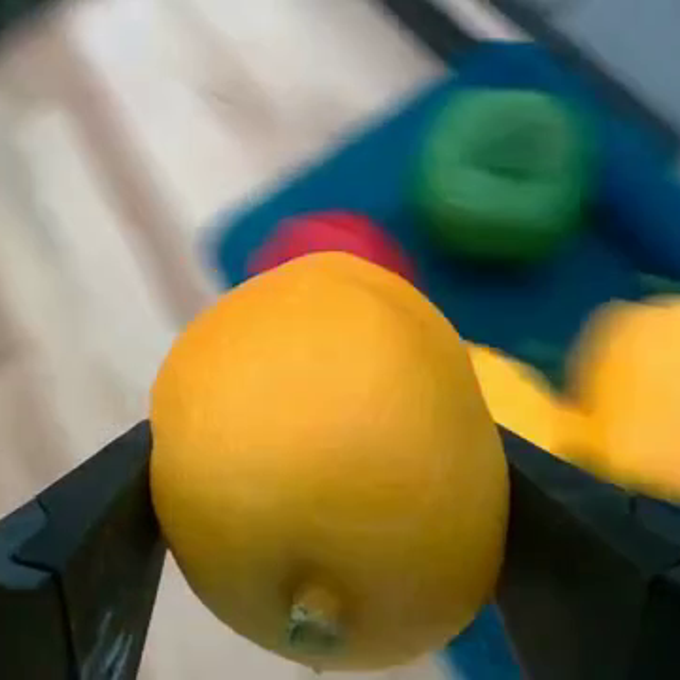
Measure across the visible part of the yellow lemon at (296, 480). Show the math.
True span ≈ 4.4 cm
Edges: (163, 531), (487, 409)
Apparent span = √((487 − 163)² + (531 − 409)²) = 346 px
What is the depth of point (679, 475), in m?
0.225
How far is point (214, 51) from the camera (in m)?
0.471
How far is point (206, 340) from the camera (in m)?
0.079
